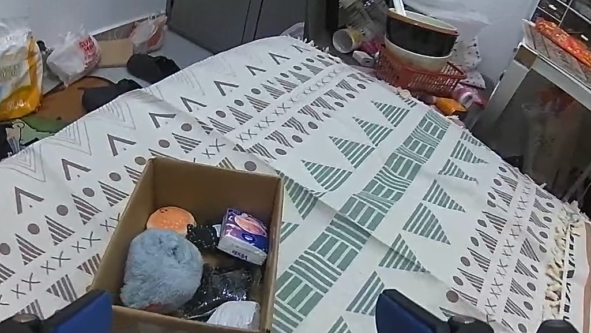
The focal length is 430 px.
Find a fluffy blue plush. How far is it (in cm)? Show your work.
Pixel: (164, 264)
Opposite edges: (125, 264), (200, 278)
Size in the image = sqrt((200 - 125)^2 + (278 - 264)^2) = 76 px
True size: about 7.2 cm
Distance = focal length * true size / size in the image = 430 * 7.2 / 76 = 40.7 cm
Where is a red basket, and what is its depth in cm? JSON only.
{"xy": [398, 73], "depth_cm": 82.4}
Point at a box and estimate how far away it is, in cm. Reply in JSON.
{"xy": [206, 190], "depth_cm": 48.6}
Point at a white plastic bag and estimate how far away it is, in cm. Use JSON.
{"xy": [75, 58], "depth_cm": 138.0}
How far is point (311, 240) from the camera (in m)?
0.53
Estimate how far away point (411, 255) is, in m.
0.52
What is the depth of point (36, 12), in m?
1.28
